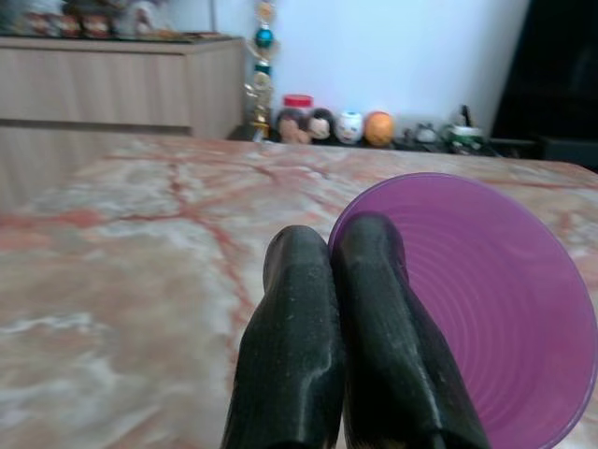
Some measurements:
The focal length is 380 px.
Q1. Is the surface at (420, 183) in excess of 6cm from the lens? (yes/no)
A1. yes

